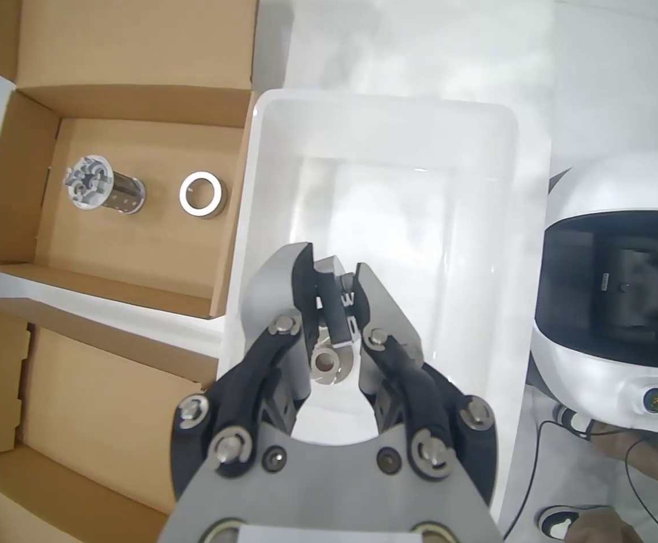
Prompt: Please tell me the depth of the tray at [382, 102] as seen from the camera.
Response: 20.0 cm

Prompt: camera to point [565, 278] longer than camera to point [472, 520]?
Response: yes

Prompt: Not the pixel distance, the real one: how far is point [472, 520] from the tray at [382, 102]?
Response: 22.9 cm

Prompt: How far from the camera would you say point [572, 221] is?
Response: 51.1 cm

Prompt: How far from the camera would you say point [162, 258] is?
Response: 31.2 cm

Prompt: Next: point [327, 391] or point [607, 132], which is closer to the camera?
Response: point [327, 391]

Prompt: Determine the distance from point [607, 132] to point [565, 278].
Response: 67.8 cm

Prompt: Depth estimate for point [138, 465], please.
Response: 30.9 cm

